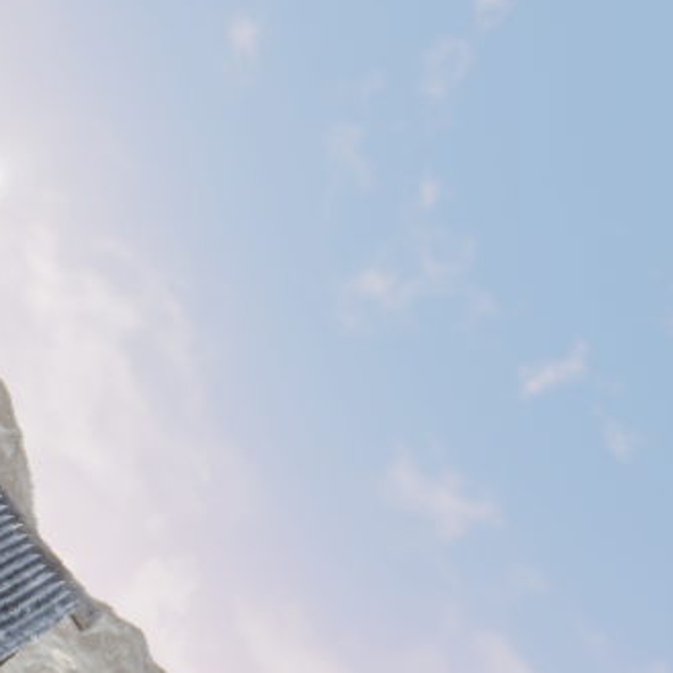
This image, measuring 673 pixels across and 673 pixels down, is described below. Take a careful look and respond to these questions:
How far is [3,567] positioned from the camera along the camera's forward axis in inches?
364

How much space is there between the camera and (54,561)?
397 inches

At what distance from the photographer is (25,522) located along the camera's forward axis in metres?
10.2

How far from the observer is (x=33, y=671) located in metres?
75.9

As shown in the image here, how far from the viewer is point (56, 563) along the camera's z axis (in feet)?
33.1

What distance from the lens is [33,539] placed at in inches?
397

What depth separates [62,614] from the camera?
9.44 m
